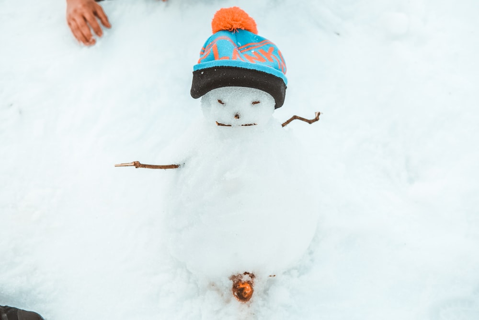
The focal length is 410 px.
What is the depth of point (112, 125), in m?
1.444
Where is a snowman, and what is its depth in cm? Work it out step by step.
Position in the image: (239, 168)
Opposite edges: (236, 7), (239, 300)
Size in the image = sqrt((239 - 236)^2 + (300 - 7)^2) = 293 px
Real size ≈ 72.8 cm
Depth = focal length * real size / size in the image = 410 * 72.8 / 293 = 101.9 cm
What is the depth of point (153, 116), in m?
1.460
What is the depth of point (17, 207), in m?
1.334
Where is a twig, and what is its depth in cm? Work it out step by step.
Position in the image: (147, 166)
Opposite edges: (115, 164), (178, 167)
Size in the image = sqrt((178 - 115)^2 + (167 - 164)^2) = 63 px
Real size ≈ 15.0 cm
Depth = focal length * real size / size in the image = 410 * 15.0 / 63 = 97.6 cm
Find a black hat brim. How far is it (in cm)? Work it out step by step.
Position in the image: (237, 80)
Opposite edges: (193, 77), (285, 86)
Size in the image = sqrt((285 - 193)^2 + (86 - 77)^2) = 92 px
Real size ≈ 20.5 cm
Depth = focal length * real size / size in the image = 410 * 20.5 / 92 = 91.4 cm
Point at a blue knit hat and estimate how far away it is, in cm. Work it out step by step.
Position in the image: (239, 58)
Opposite edges: (207, 40), (285, 84)
Size in the image = sqrt((285 - 207)^2 + (84 - 40)^2) = 90 px
Real size ≈ 20.7 cm
Depth = focal length * real size / size in the image = 410 * 20.7 / 90 = 94.3 cm
